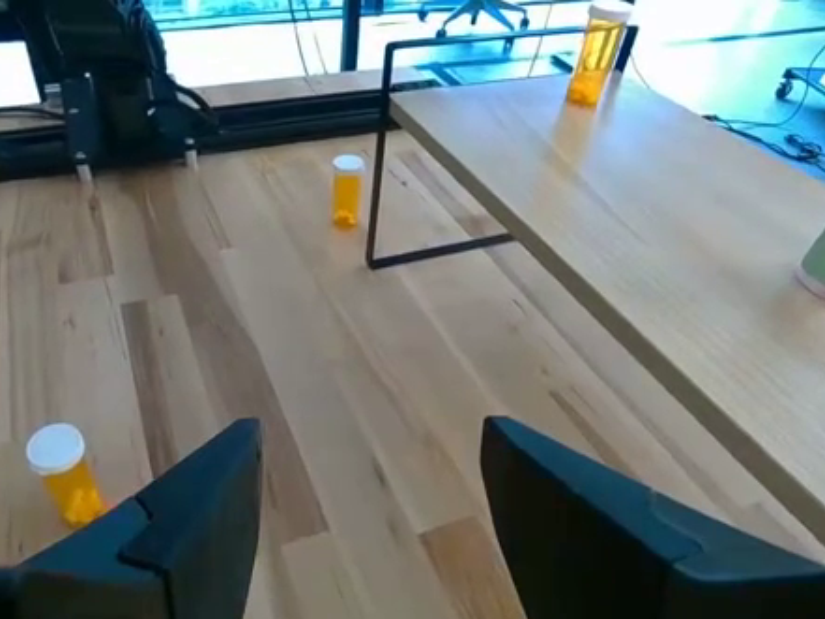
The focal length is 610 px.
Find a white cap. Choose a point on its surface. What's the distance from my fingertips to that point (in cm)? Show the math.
Where the fingertips would meet: at (384, 440), depth ≈ 10.9 cm
White cap: at (57, 442), depth ≈ 29.7 cm
Forward = object depth − fingertip depth = 29.7 − 10.9 = 18.8 cm
Right of the fingertips ≈ -14.3 cm
Down from the fingertips ≈ 3.3 cm
Total distance = √(forward² + right² + down²) = √(18.8² + (-14.3)² + 3.3²) = 23.8 cm
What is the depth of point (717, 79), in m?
3.088
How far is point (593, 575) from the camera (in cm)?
7.1
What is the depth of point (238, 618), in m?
0.088
